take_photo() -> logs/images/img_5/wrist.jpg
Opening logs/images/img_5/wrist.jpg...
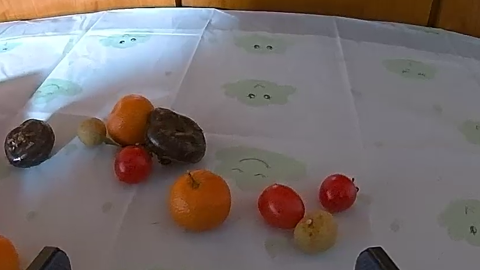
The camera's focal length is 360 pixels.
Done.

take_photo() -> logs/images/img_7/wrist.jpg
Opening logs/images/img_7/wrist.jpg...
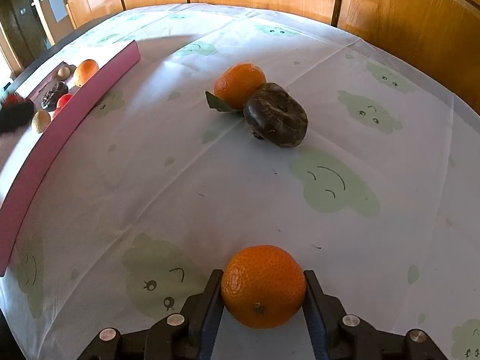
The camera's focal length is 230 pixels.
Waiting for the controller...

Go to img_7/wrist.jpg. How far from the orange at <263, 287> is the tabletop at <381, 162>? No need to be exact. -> The Euclidean distance from the tabletop at <381, 162> to the orange at <263, 287> measures 5 inches.
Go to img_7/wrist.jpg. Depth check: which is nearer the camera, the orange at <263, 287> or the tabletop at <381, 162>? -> Of the two, the orange at <263, 287> and the tabletop at <381, 162>, the one nearest the camera is the orange.
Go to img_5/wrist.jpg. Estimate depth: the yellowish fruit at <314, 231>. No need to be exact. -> The camera is separated from the yellowish fruit at <314, 231> by 8 inches.
